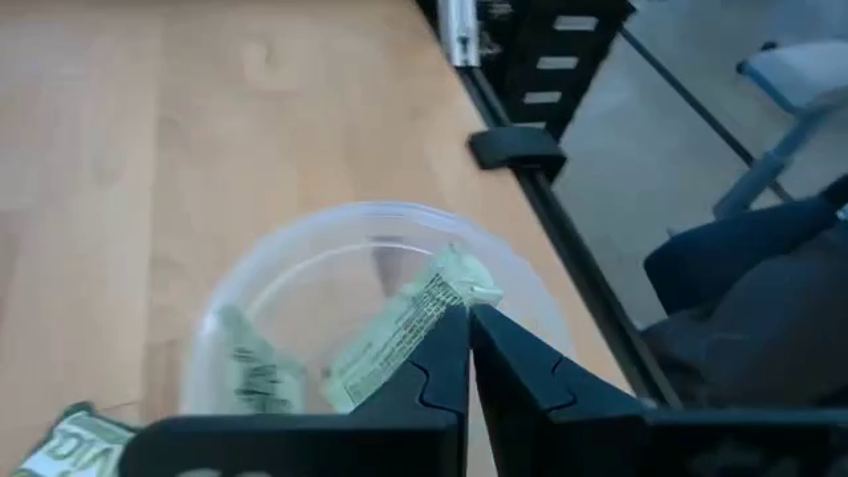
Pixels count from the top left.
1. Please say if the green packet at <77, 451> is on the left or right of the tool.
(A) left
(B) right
(A) left
